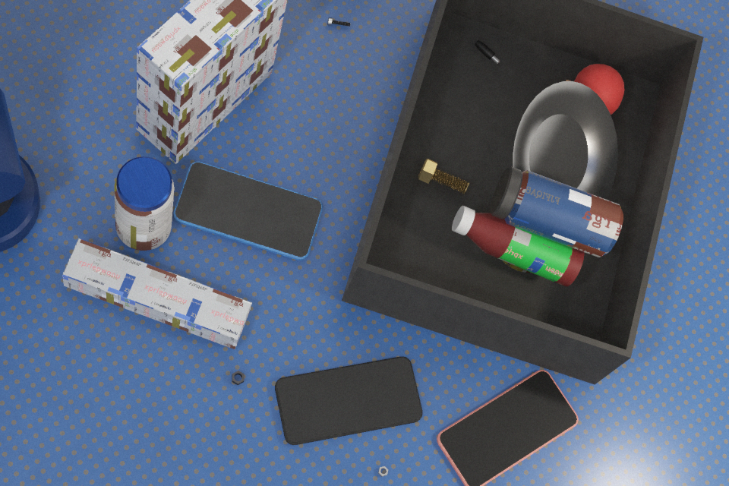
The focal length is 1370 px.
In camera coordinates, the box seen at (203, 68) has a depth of 1.38 metres.
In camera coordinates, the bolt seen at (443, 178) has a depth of 1.57 metres.
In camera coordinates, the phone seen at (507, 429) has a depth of 1.50 metres.
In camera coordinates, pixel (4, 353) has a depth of 1.45 metres.
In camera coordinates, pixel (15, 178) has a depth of 1.33 metres.
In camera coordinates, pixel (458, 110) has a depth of 1.62 metres.
